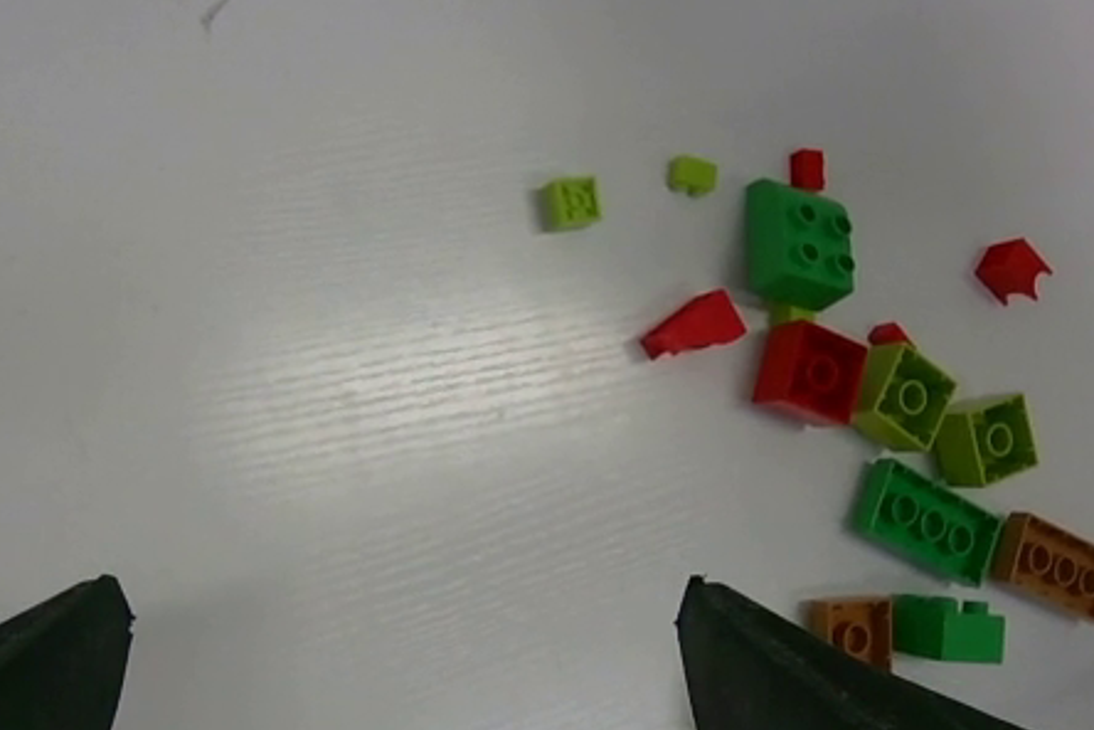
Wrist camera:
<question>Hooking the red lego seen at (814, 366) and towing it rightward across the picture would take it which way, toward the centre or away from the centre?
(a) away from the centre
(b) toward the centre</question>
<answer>(a) away from the centre</answer>
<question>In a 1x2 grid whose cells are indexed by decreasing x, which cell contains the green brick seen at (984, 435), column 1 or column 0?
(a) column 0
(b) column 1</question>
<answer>(a) column 0</answer>
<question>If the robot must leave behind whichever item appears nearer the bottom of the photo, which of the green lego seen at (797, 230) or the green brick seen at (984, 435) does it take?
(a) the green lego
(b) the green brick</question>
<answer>(a) the green lego</answer>
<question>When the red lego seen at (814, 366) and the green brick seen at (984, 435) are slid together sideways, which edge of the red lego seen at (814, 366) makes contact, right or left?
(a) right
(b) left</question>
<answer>(a) right</answer>
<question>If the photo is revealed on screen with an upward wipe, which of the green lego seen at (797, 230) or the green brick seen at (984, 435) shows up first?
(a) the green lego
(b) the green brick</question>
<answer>(b) the green brick</answer>
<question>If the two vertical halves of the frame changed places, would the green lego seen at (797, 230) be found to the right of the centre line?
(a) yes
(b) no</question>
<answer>(b) no</answer>
